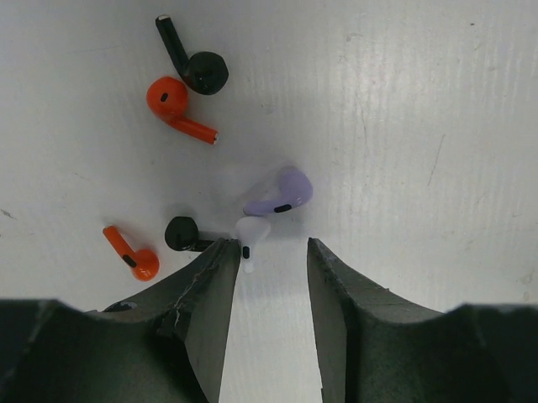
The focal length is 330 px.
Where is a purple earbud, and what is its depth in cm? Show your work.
Position in the image: (296, 188)
Edge pixels: (263, 215), (305, 176)
Size in the image = √((305 - 263)² + (215 - 176)²) = 57 px
Real size ≈ 2.6 cm
Distance = focal length × real size / size in the image = 330 × 2.6 / 57 = 15.1 cm
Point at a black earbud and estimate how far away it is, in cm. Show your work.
Position in the image: (204, 71)
Edge pixels: (161, 38), (223, 86)
Size in the image = √((223 - 161)² + (86 - 38)²) = 78 px
Real size ≈ 2.9 cm
Distance = focal length × real size / size in the image = 330 × 2.9 / 78 = 12.3 cm
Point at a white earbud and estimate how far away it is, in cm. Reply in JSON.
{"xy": [253, 230], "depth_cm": 15.8}
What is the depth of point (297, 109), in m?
0.14
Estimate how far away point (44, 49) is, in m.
0.13
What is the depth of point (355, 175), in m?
0.15
